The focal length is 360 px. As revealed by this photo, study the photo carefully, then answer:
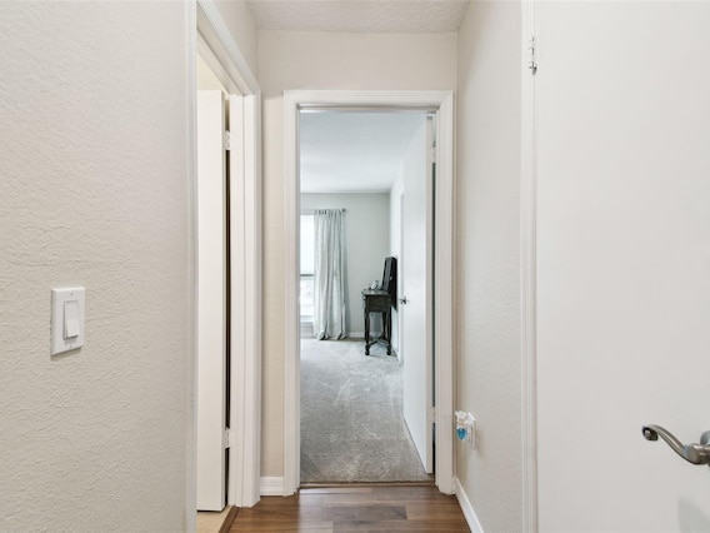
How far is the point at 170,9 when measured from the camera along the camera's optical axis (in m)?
0.99

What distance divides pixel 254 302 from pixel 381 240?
4.64 meters

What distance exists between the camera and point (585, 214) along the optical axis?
2.68 feet

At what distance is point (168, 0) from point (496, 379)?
161cm

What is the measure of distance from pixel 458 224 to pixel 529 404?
102cm

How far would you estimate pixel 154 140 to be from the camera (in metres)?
0.91

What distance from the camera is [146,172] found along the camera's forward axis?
0.88 m

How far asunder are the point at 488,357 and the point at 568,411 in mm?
562

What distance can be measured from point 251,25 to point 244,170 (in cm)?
74

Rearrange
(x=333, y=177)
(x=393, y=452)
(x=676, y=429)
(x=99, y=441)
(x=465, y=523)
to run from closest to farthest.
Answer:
(x=676, y=429) < (x=99, y=441) < (x=465, y=523) < (x=393, y=452) < (x=333, y=177)

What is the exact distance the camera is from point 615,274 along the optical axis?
2.37 ft

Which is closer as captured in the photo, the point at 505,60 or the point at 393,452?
the point at 505,60

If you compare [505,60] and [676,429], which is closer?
[676,429]

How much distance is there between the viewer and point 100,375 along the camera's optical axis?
2.40 feet

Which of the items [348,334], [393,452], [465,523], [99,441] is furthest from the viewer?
[348,334]

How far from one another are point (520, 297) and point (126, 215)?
1111 mm

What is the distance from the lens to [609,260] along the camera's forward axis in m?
0.74

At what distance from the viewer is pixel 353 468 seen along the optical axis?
7.00 ft

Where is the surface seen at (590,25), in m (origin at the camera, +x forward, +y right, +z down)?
(0.79, 0.53, -0.54)

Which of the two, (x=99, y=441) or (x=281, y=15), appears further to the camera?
(x=281, y=15)

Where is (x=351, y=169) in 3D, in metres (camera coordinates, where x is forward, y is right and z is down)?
(4.70, -0.04, -1.28)

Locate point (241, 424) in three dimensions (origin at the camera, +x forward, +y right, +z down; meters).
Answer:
(1.75, -0.55, 0.77)

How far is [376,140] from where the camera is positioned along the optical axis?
3.60 m
